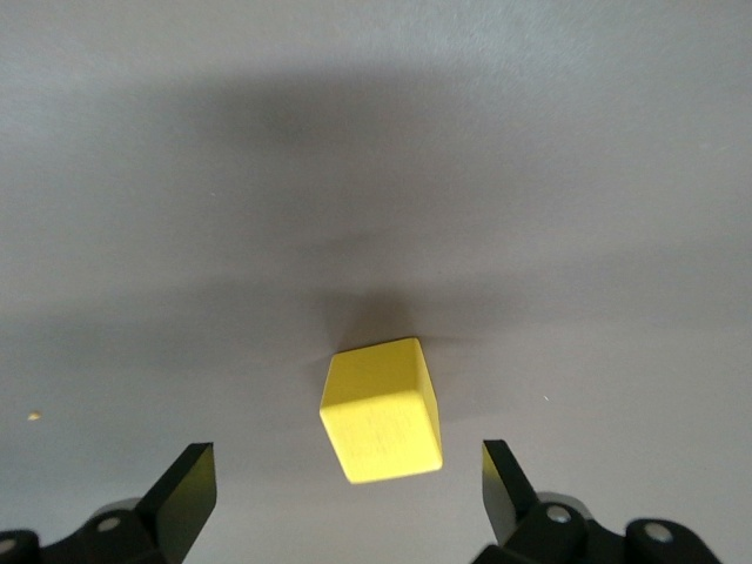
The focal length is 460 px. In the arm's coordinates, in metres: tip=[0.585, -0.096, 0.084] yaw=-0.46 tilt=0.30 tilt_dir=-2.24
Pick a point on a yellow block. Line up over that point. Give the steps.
Yellow block: pixel (380, 410)
Spot straight below the gripper: (368, 322)
Gap right in the picture ≈ 0.009 m
Gap up in the picture ≈ -0.018 m
Picture right, in the arm's axes = (cos(yaw), sin(yaw)) = (cos(-0.46), sin(-0.46)) = (0.896, -0.444)
Picture up, in the arm's axes = (-sin(yaw), cos(yaw)) = (0.444, 0.896)
Move = gap right × picture right + gap up × picture up = 0.009 × (0.896, -0.444) + (-0.018) × (0.444, 0.896) = (0.000, -0.020) m
Goal = tip + move = (0.585, -0.096) + (0.000, -0.020) = (0.585, -0.116) m
Distance to move = √(0.000² + (-0.020)²) = 0.02000 m
Lined up already (within 0.02 m)? 0.02000 ≥ 0.02, so no
